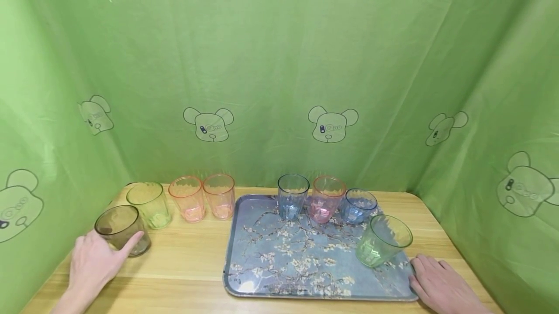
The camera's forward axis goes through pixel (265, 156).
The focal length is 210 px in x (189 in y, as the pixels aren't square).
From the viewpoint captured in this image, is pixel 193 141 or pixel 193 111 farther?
pixel 193 141

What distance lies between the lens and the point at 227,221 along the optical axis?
60.1cm

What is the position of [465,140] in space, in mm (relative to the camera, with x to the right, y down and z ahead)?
(537, -47, 568)

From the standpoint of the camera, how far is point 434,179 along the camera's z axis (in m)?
0.673

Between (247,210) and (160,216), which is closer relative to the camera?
(160,216)

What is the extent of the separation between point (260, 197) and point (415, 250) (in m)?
0.451

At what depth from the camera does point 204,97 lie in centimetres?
49.6

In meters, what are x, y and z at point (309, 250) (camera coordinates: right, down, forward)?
(0.112, 0.269, 0.541)

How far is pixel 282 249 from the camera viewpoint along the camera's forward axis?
54.1 cm

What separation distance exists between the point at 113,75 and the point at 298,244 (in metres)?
0.629

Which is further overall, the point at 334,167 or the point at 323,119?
the point at 334,167

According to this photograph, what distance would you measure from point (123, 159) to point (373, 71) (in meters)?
0.723

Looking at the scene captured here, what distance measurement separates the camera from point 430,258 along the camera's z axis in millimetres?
491

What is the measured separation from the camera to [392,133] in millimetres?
559

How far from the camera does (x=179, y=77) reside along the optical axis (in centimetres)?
46.3

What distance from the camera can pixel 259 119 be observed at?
546 mm

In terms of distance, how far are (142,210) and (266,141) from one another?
0.370 metres

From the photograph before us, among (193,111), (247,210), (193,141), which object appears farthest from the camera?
(247,210)

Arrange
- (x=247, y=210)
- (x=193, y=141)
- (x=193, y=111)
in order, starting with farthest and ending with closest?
1. (x=247, y=210)
2. (x=193, y=141)
3. (x=193, y=111)

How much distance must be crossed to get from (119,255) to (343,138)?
59.4cm

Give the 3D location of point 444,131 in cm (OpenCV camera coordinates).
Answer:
(50.0, -7.6, 59.1)

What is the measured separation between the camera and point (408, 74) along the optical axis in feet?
1.496

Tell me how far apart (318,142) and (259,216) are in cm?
29.6
